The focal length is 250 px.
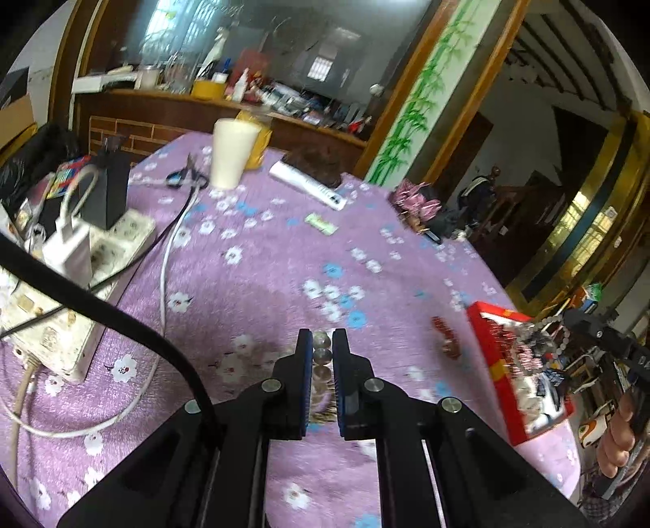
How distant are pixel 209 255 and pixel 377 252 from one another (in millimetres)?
266

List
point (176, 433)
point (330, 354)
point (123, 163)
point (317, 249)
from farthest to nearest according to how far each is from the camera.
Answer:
point (317, 249), point (123, 163), point (330, 354), point (176, 433)

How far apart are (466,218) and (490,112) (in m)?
2.804

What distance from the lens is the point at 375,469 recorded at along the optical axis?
0.504ft

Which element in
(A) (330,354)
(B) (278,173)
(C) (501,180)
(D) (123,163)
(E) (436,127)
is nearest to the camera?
(A) (330,354)

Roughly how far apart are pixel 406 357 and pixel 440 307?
148 mm

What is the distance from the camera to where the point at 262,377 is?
0.607 feet

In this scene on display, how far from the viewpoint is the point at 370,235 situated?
442mm

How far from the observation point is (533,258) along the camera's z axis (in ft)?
4.892

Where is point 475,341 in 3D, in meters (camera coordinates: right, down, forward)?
(0.248, 0.113, 0.341)

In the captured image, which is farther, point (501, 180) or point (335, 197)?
point (501, 180)

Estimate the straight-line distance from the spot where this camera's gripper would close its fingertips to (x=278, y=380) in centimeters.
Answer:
5.3

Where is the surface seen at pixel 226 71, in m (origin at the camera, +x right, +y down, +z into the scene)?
(-0.317, -0.656, 0.575)

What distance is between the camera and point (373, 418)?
6.9cm

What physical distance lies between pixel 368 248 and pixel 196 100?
645 mm

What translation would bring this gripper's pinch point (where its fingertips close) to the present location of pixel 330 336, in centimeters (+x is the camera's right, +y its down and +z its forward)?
(0.8, 2.9, 11.4)

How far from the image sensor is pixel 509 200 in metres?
2.368

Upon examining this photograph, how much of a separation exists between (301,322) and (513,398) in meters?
0.310

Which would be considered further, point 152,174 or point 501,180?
point 501,180

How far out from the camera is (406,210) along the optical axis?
586mm

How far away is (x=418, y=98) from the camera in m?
0.718

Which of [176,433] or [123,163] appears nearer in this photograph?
[176,433]

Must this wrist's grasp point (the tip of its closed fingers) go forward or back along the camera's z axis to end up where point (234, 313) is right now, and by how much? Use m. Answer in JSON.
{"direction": "forward", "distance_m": 0.087}

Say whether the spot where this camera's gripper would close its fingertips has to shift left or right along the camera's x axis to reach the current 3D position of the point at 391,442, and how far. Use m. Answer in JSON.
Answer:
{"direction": "right", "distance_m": 0.018}

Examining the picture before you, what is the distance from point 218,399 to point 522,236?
11.338ft

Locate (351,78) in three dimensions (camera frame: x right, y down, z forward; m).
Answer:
(0.098, -0.668, 0.672)

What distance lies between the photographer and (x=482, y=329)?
0.341 m
